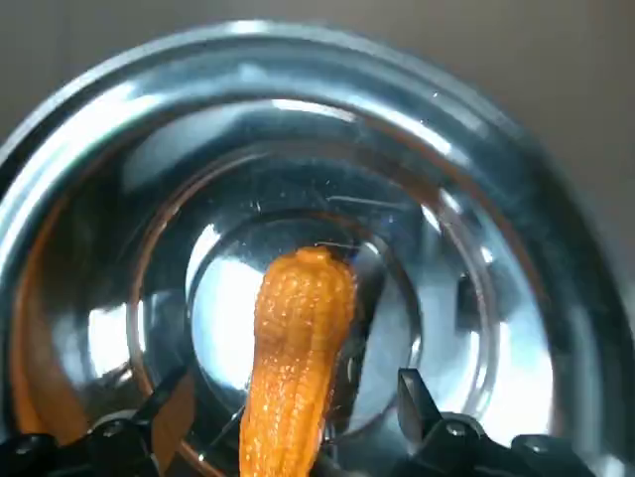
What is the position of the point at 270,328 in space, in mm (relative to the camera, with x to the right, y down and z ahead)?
(-22, 40, 173)

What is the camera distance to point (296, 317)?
170mm

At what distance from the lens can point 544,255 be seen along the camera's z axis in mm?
184

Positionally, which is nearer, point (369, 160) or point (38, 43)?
point (369, 160)

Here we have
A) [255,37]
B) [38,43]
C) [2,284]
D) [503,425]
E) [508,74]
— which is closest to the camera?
[255,37]

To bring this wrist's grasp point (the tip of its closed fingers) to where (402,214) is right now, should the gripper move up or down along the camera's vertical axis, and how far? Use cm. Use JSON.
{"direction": "up", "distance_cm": 6.9}

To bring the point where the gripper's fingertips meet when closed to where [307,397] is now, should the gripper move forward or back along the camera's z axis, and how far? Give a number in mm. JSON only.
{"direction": "forward", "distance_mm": 19}

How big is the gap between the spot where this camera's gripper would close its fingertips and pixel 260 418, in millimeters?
41

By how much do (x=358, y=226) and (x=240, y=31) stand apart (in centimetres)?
10.9

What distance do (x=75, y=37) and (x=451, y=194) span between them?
276 mm

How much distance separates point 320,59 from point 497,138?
0.268ft

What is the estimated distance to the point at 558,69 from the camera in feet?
0.731

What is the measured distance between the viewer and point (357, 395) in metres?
0.216

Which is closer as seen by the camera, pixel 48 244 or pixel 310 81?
pixel 310 81

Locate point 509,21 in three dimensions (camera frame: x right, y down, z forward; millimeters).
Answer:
(113, -130, 226)

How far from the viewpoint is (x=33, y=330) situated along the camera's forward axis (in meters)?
0.191

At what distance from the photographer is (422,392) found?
121 millimetres

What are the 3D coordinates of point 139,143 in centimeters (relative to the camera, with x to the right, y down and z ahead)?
(-8.6, -4.6, 18.3)

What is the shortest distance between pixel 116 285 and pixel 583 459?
0.261m

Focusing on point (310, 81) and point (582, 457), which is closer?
point (310, 81)

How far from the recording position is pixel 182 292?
8.83 inches

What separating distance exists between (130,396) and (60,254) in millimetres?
88

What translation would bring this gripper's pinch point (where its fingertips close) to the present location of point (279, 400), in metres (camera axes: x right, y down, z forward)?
(-0.010, 0.019, 0.020)

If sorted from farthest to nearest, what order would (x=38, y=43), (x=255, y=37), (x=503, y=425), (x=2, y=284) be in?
1. (x=38, y=43)
2. (x=503, y=425)
3. (x=2, y=284)
4. (x=255, y=37)

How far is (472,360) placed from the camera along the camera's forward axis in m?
0.208

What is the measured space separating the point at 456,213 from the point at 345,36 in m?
0.100

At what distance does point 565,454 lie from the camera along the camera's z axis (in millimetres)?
90
